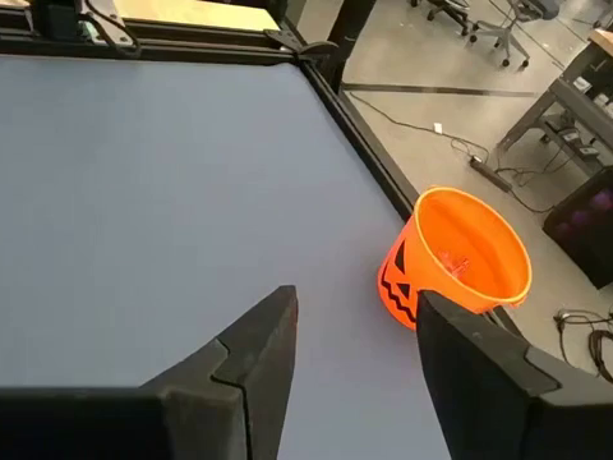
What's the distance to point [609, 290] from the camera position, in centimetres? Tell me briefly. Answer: The distance from the camera to point [609, 290] is 224 cm.
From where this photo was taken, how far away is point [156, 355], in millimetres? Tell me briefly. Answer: From the viewpoint of this photo, point [156, 355] is 366 mm away.
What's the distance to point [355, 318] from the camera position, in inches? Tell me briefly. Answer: Point [355, 318] is at a depth of 18 in.
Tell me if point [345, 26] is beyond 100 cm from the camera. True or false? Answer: True
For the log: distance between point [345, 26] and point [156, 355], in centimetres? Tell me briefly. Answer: The segment joining point [345, 26] and point [156, 355] has a length of 201 cm.
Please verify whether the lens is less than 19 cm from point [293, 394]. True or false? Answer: False
